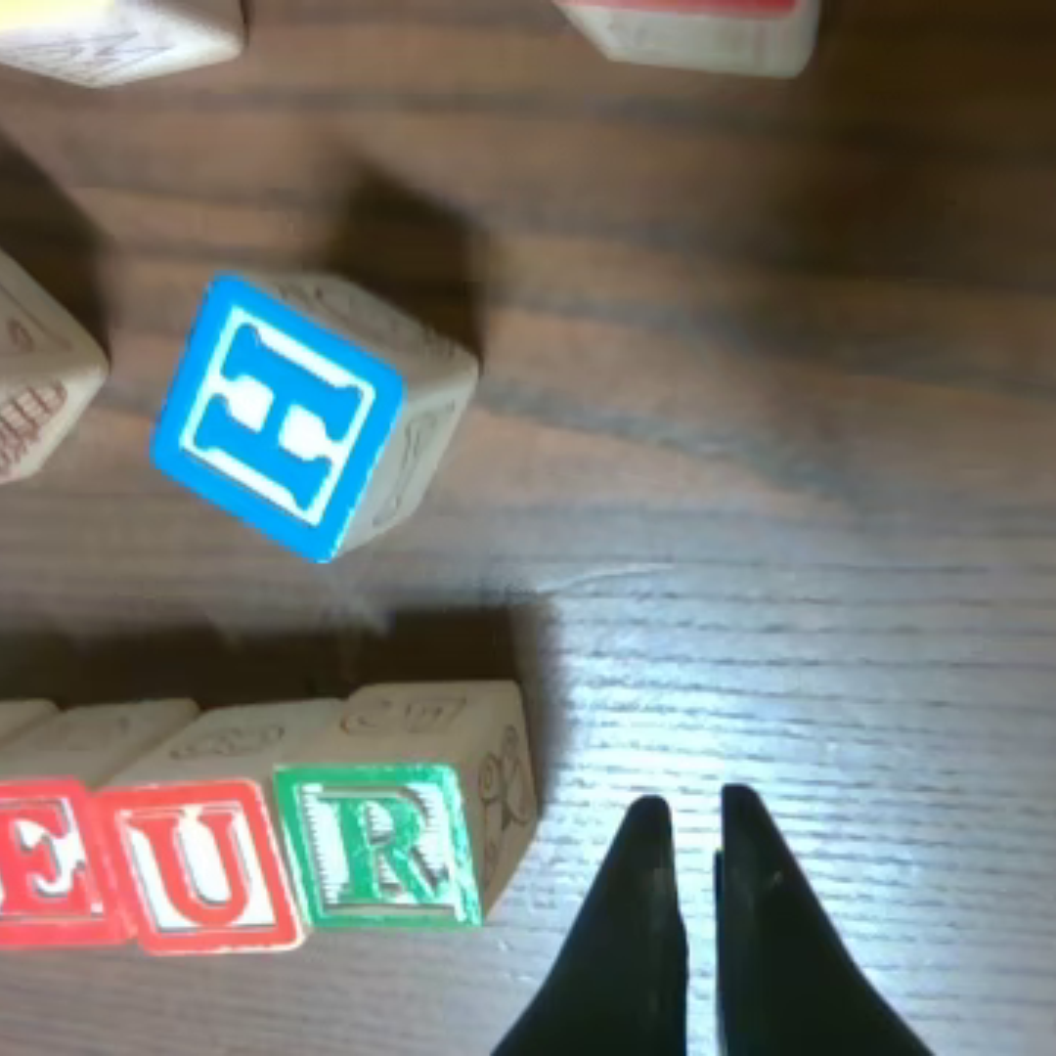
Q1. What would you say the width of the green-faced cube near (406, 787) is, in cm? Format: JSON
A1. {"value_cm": 4.2}

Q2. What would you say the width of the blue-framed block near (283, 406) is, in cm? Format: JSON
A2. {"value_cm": 3.0}

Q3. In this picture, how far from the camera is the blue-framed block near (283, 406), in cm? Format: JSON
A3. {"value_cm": 12.8}

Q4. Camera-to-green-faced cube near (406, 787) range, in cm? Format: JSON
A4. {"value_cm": 13.9}

